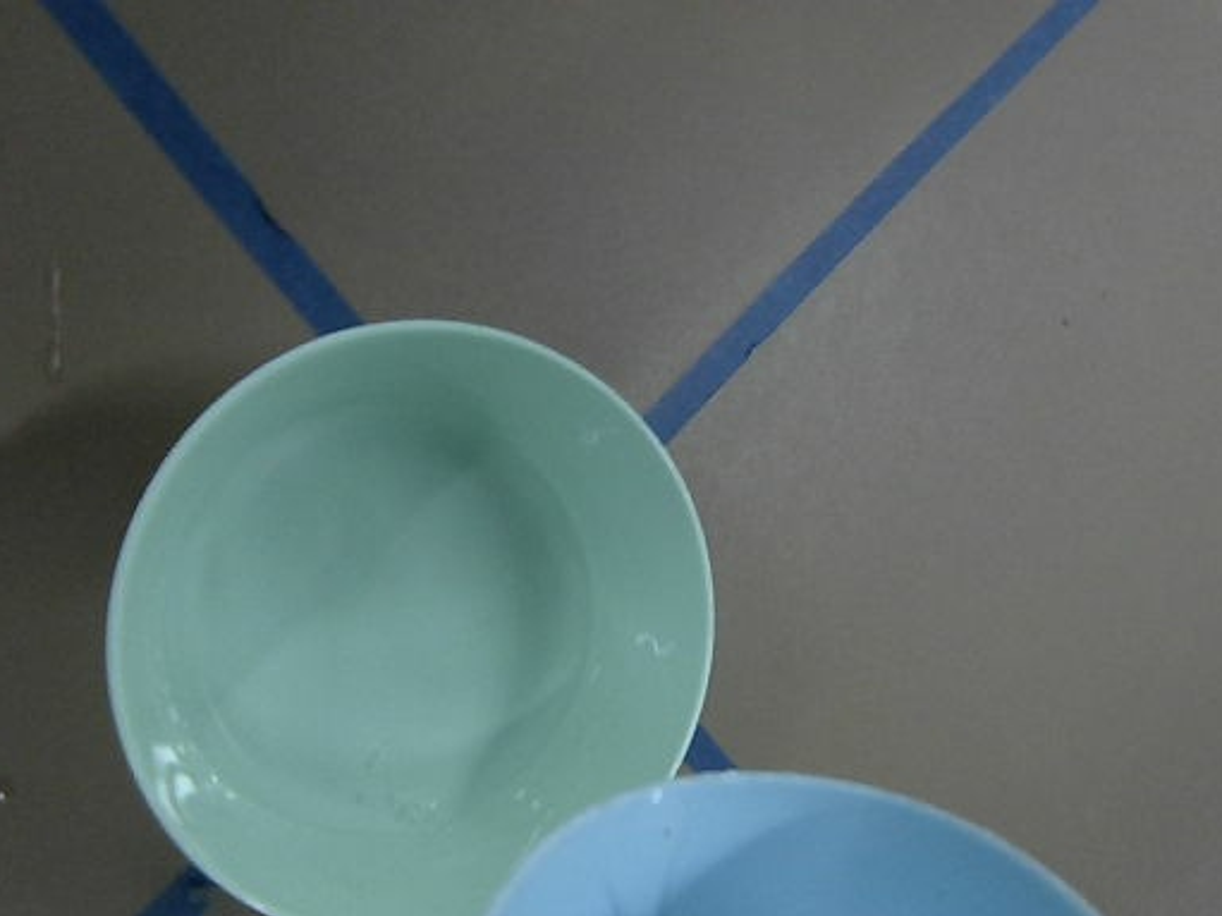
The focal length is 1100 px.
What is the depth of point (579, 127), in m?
0.268
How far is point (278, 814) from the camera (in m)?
0.231
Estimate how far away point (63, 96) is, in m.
0.215
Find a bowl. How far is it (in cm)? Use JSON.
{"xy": [410, 599], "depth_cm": 25.0}
